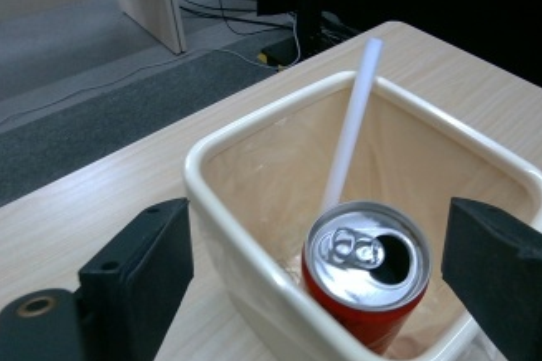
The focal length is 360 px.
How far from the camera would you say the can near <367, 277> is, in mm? 152
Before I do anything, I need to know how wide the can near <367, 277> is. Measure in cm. 5.4
